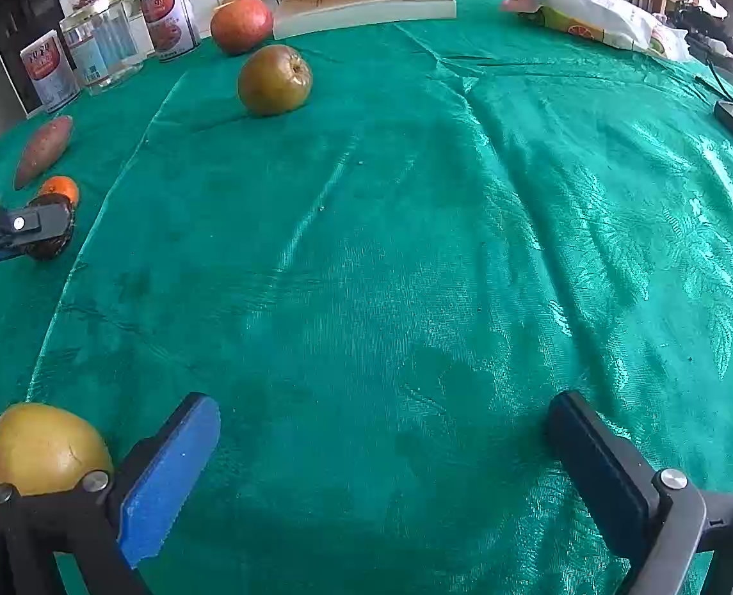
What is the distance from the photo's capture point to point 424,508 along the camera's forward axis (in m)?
0.10

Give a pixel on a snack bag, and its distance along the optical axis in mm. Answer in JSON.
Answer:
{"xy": [593, 13], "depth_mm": 275}

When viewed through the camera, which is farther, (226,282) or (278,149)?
(278,149)

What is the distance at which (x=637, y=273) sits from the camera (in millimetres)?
136

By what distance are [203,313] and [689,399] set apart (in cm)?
18.8

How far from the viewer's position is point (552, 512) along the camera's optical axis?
3.66 inches

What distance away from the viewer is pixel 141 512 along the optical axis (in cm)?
6.4

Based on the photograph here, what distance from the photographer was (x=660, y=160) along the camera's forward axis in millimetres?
177

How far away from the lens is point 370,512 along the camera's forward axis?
101 millimetres

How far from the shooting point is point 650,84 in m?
0.24

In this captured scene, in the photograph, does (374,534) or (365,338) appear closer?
(374,534)

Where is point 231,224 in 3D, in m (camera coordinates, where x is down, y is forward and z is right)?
(-0.034, 0.179, -0.065)

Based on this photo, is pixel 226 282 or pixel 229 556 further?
pixel 226 282

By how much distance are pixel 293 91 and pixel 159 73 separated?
28.3cm

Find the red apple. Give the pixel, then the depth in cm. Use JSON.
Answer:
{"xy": [242, 23], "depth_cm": 31.6}

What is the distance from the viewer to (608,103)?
8.59 inches

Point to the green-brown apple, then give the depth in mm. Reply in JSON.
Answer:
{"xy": [274, 80], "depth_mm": 216}

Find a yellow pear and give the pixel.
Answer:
(45, 448)

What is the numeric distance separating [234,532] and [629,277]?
0.17 metres

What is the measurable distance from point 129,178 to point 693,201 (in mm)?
346

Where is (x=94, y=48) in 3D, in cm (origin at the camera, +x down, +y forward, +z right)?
(-30.9, 33.7, -35.0)
